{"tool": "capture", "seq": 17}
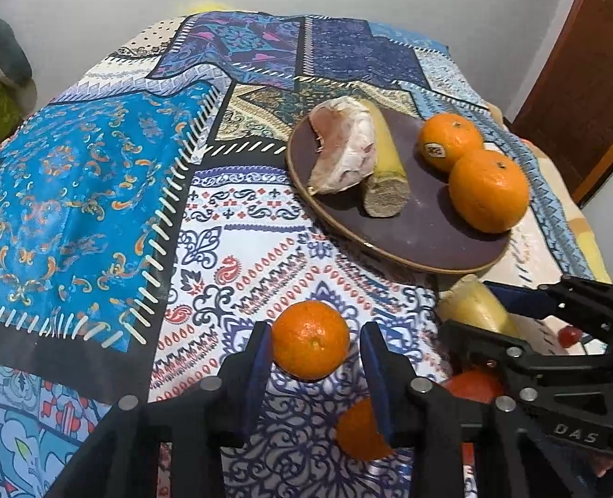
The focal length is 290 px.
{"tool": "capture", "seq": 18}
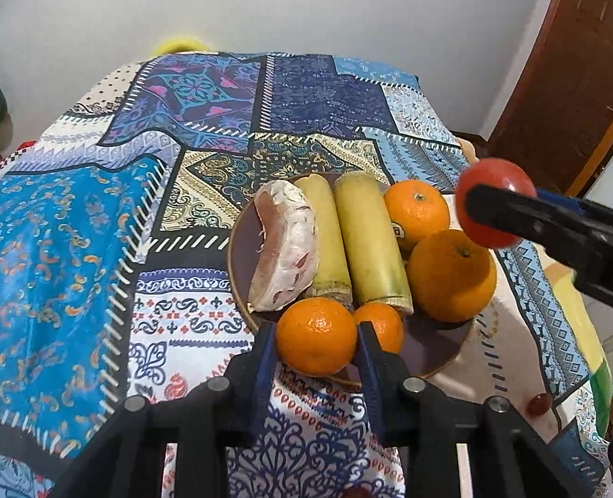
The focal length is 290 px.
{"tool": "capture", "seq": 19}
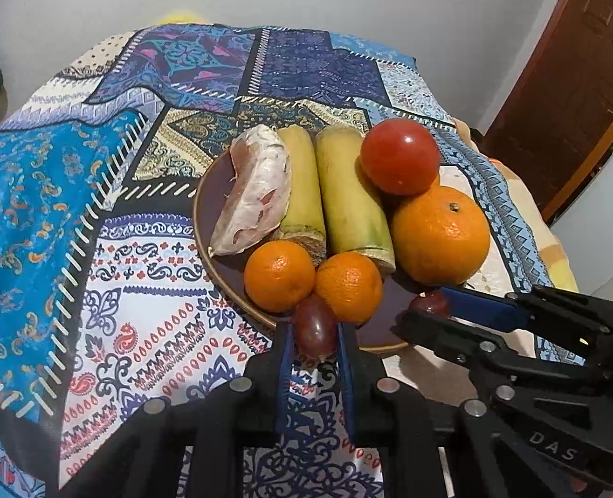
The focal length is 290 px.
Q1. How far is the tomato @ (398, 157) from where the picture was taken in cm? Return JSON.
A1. {"value_cm": 14.6}

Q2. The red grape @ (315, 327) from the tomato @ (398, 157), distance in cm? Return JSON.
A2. {"value_cm": 10.0}

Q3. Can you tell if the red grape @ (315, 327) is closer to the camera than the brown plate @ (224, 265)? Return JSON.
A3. {"value": true}

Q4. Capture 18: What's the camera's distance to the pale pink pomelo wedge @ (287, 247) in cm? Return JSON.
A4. {"value_cm": 15.3}

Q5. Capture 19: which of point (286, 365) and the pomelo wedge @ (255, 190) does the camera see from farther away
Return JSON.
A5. {"value": "pomelo wedge @ (255, 190)"}

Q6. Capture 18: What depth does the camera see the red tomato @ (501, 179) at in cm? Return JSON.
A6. {"value_cm": 10.7}

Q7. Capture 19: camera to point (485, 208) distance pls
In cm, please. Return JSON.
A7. {"value_cm": 26.4}

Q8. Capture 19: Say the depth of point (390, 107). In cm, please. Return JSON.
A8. {"value_cm": 37.3}

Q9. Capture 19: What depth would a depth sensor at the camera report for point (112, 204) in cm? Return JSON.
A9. {"value_cm": 16.8}

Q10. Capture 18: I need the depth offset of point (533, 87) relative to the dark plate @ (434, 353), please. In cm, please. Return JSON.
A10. {"value_cm": 109.7}

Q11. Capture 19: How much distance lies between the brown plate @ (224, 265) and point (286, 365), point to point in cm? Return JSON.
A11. {"value_cm": 7.2}

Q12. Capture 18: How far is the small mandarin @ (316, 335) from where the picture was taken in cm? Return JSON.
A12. {"value_cm": 10.6}

